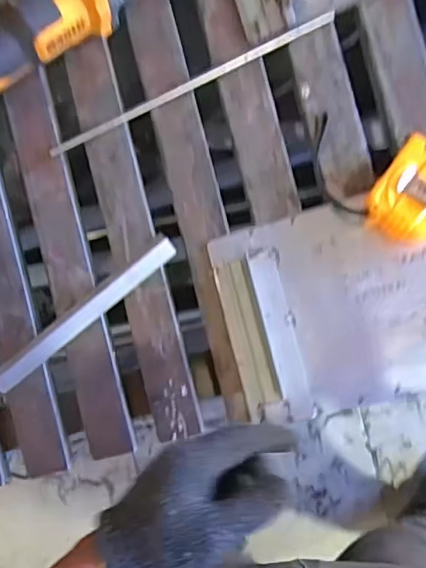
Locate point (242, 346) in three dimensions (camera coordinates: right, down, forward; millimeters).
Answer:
(30, 68, 558)

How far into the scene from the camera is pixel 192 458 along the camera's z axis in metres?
0.370

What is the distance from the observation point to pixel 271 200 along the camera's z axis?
583mm

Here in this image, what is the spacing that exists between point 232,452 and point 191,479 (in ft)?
0.128

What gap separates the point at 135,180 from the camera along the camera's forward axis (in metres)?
0.605

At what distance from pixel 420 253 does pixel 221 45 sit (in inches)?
11.66

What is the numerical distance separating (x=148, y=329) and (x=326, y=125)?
269 millimetres

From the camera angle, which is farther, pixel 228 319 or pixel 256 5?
pixel 256 5

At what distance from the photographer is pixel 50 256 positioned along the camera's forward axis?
1.980 feet

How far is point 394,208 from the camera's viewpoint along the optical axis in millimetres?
535

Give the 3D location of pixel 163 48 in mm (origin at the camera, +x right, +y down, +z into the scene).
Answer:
(-54, -231, 626)

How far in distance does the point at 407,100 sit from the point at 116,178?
0.985 feet

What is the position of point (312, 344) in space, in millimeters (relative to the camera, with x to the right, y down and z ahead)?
(99, 65, 554)

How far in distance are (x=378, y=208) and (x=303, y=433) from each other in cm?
90.5

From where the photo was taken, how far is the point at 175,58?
0.623 m

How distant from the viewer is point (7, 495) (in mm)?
1357

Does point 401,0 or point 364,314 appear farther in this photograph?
point 401,0

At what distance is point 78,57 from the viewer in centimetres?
63.4

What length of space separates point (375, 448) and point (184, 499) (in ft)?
3.576

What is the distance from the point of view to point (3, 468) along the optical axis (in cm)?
55.9

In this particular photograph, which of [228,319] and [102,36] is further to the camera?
[102,36]
